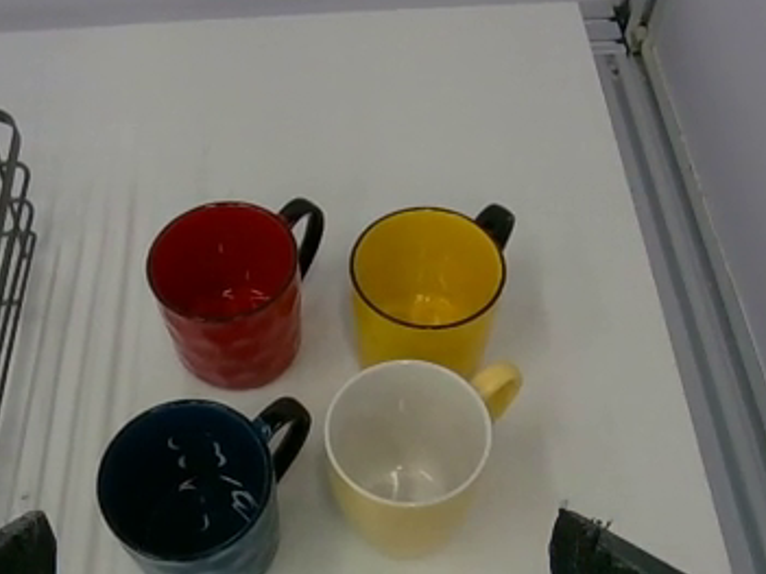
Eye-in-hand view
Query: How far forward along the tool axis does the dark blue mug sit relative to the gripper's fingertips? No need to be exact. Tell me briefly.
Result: 20cm ahead.
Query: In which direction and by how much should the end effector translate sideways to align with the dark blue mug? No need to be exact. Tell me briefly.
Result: Roughly 6cm left.
